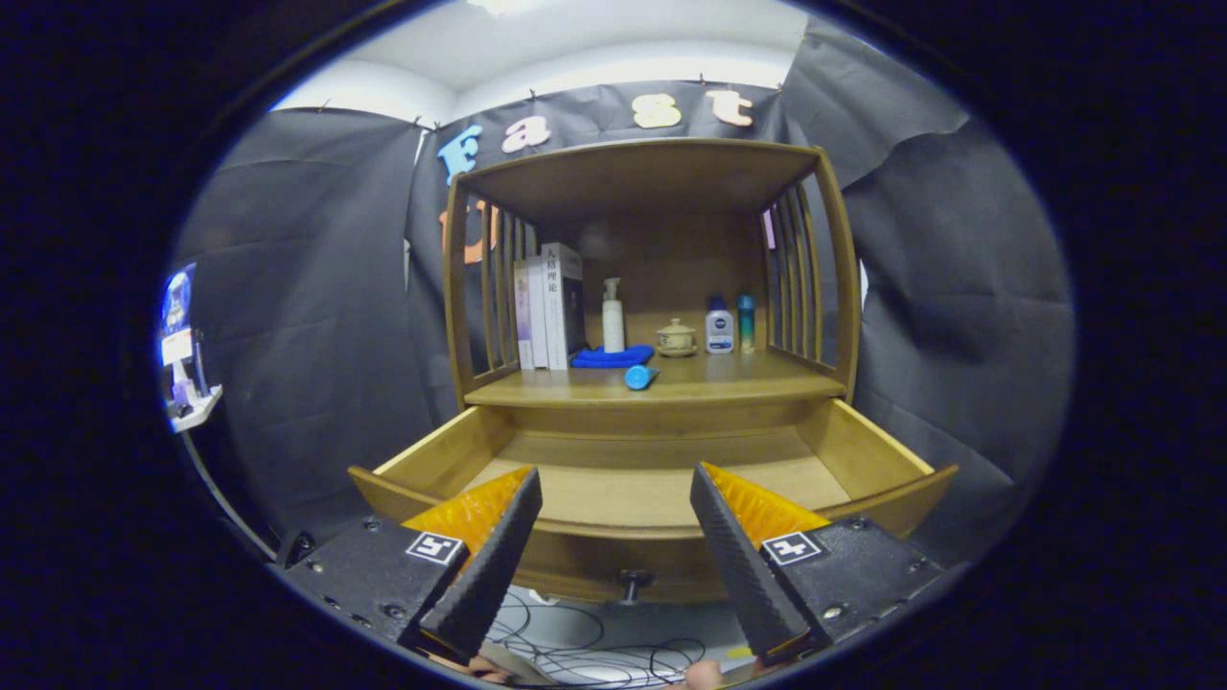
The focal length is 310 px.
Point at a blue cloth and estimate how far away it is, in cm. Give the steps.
Pixel: (594, 357)
Opposite edges: (574, 358), (651, 355)
Apparent size = sqrt((651 - 574)^2 + (358 - 355)^2) = 77 px
Real size: about 14.7 cm
Depth = focal length * real size / apparent size = 310 * 14.7 / 77 = 59.2 cm
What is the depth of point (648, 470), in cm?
37.7
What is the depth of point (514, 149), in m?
0.804
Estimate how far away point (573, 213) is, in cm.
59.3
